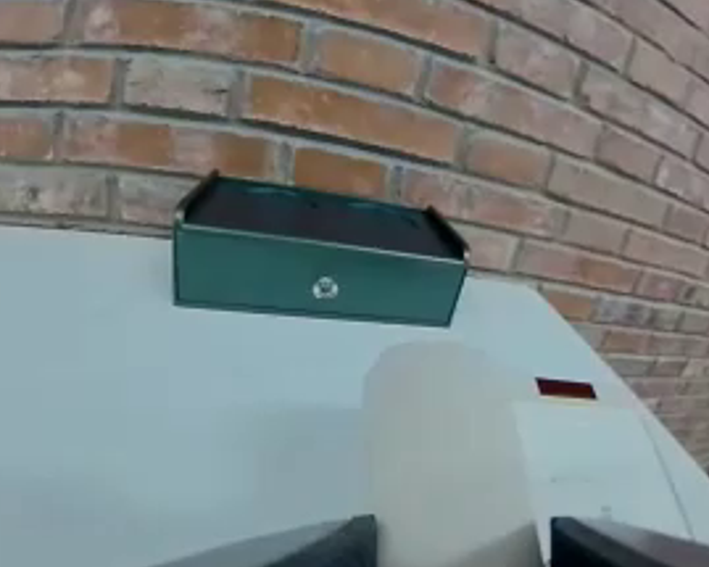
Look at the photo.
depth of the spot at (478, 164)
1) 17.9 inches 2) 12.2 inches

1

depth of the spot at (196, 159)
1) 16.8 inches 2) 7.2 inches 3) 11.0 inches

1

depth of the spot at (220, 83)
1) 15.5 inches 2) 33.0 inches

1

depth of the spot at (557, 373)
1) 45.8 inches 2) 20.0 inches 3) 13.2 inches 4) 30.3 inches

3

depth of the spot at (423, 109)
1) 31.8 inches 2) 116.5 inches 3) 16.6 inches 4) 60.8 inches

3

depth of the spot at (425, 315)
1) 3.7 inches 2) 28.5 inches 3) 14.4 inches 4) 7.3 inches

3

